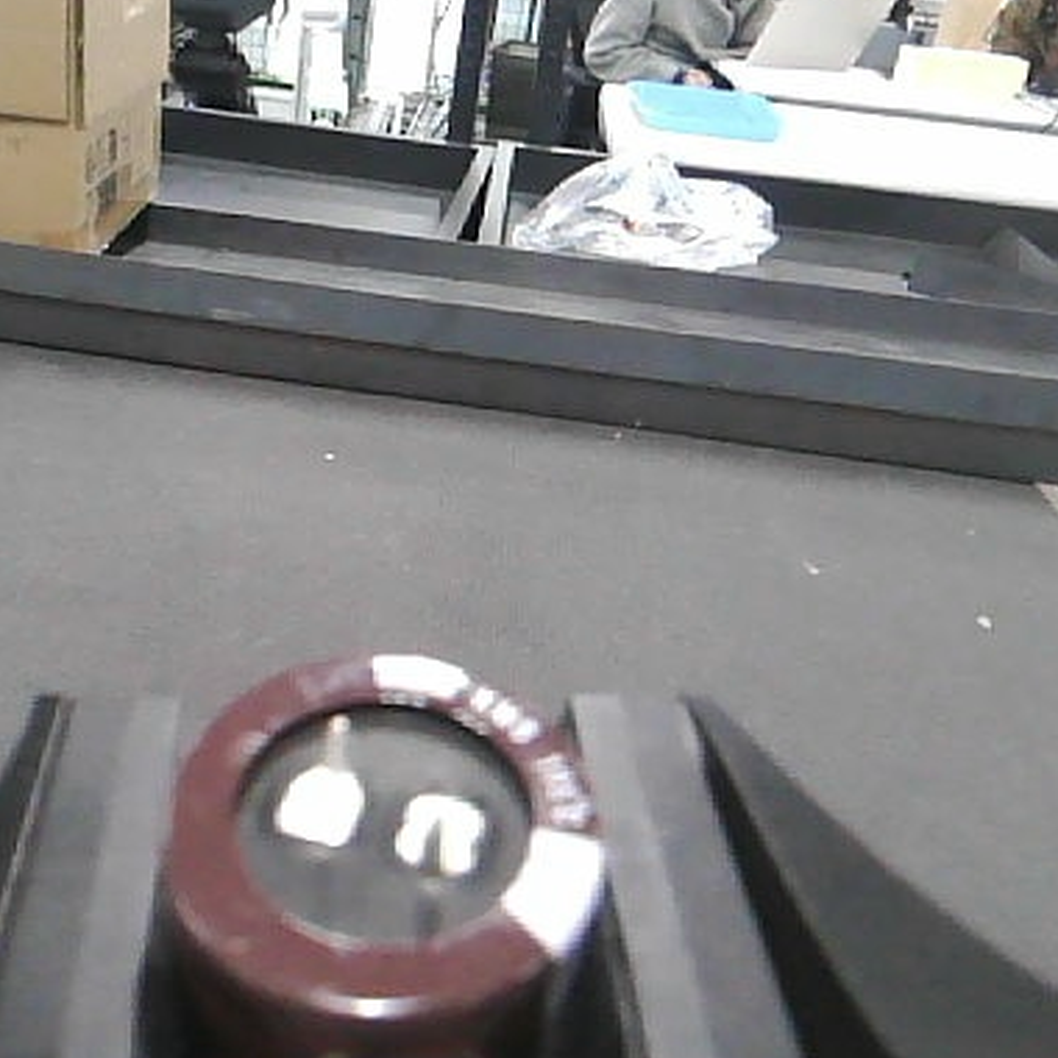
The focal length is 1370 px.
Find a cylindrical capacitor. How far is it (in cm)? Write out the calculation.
Location: (382, 872)
Opposite edges: (168, 895), (599, 895)
Size in the image = 599 - 168 = 431 px
Real size ≈ 2.7 cm
Depth = focal length × real size / size in the image = 1370 × 2.7 / 431 = 8.6 cm
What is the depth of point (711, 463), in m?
0.933
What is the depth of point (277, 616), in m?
0.720
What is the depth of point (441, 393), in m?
0.986
